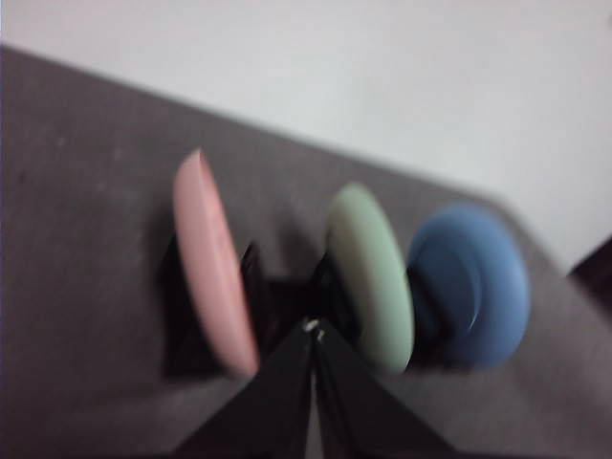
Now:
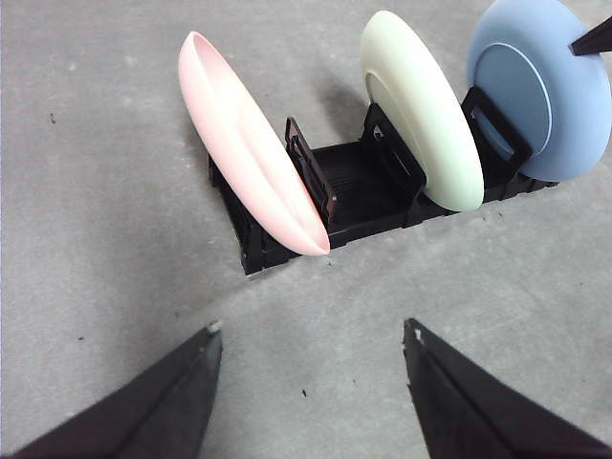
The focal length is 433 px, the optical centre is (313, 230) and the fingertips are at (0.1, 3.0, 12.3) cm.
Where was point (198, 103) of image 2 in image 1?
[188, 206]
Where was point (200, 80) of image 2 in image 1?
[196, 190]
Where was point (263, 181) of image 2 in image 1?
[223, 286]
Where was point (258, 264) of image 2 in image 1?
[181, 369]
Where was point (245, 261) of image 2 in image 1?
[168, 362]
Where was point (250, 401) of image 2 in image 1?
out of view
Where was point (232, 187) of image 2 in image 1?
[192, 282]
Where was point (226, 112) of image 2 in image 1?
[208, 220]
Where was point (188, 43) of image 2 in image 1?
[194, 158]
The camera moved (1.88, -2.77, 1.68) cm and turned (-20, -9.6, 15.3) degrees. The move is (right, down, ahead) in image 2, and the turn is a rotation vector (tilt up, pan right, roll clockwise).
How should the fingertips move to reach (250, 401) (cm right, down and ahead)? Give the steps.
In image 1: out of view, so can't triangulate
Estimated depth ≈ 33.9 cm
Right of the camera = (x - centre x) × depth / focal length = (250 - 313) × 33.9 / 433 = -4.9 cm
Down from the camera = (y - centre y) × depth / focal length = (401 - 230) × 33.9 / 433 = 13.4 cm
From the fingertips = (right, down, depth) - fingertips = (-4.9, 13.4, 33.9) - (0.1, 3.0, 12.3) = (-5.0, 10.4, 21.6) cm
Would closing now pinch that exact spot? no
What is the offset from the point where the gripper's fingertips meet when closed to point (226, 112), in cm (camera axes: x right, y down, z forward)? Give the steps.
In image 1: (208, 220)
Lens distortion: small
With the camera's turn undone = (208, 220) rotated by (20, 9.6, -15.3) degrees = (259, 85)
Disparity in x = 259 - 226 = 33 px
Pixels from centre = 259 - 313 = -54 px
Depth = (focal length × move right - pixels from centre × move ahead) / disparity = (433 × 1.88 - (-54) × 1.68) / 33 = (814.04 - (-90.72)) / 33 = 904.76 / 33 = 27.4 cm
Right of the camera = (x - centre x) × depth / focal length = (226 - 313) × 27.4 / 433 = -5.5 cm
Down from the camera = (y - centre y) × depth / focal length = (112 - 230) × 27.4 / 433 = -7.5 cm
From the fingertips = (right, down, depth) - fingertips = (-5.5, -7.5, 27.4) - (0.1, 3.0, 12.3) = (-5.6, -10.5, 15.1) cm
Would closing now pinch that exact spot? no
